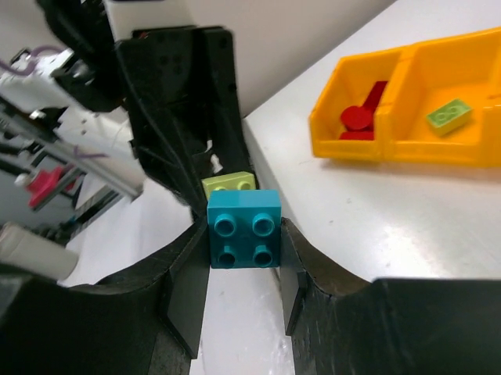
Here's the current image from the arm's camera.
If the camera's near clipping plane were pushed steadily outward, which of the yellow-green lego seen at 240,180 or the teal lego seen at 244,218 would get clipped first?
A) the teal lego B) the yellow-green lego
A)
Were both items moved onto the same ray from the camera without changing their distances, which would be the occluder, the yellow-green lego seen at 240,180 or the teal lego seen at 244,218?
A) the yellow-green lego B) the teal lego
B)
